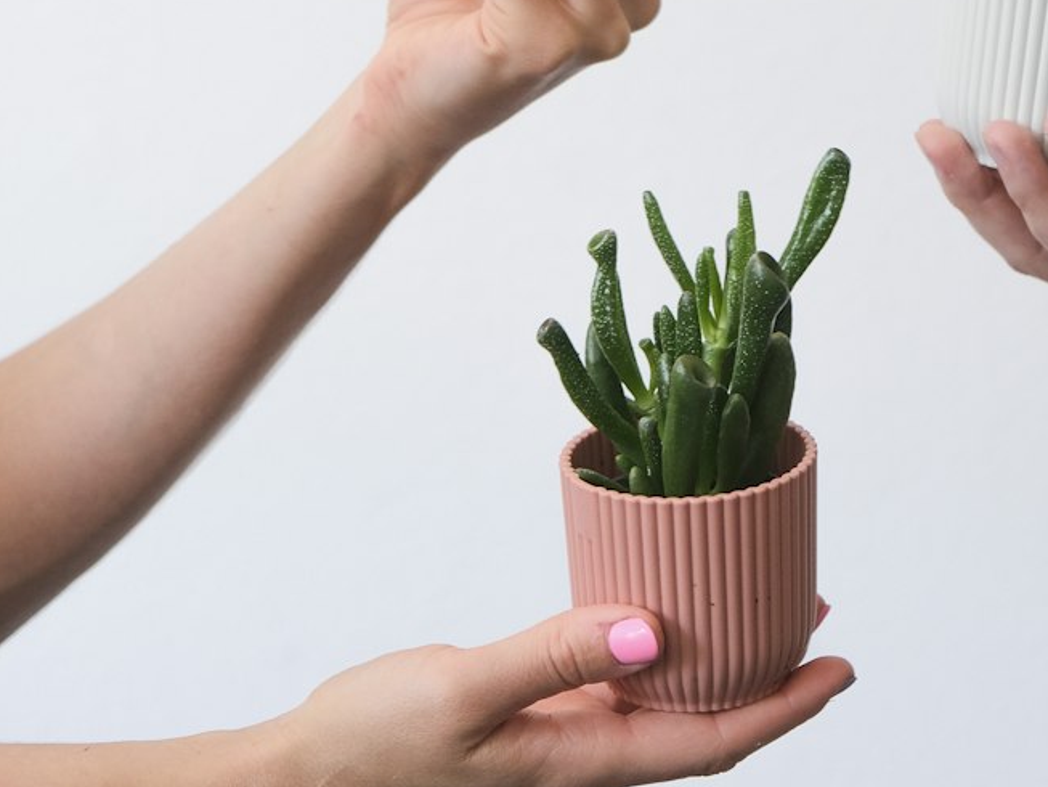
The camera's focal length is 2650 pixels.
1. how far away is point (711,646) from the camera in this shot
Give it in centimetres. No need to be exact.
80 cm.
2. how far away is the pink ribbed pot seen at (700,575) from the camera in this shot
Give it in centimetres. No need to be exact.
80 cm.
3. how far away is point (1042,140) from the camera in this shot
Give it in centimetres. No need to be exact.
84 cm.
